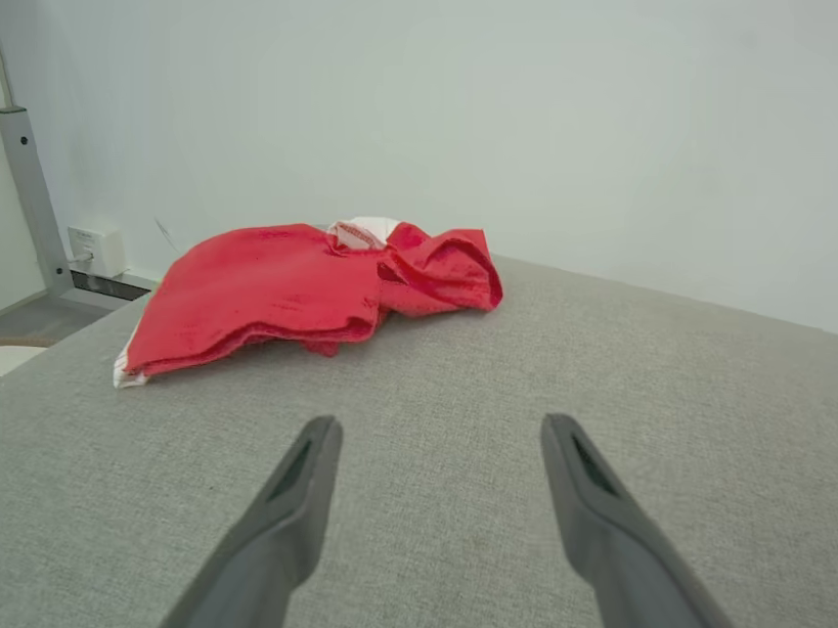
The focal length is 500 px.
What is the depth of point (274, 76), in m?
0.725
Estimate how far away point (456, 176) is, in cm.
72.7
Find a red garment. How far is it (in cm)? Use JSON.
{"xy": [268, 282], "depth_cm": 27.4}
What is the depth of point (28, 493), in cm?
21.0
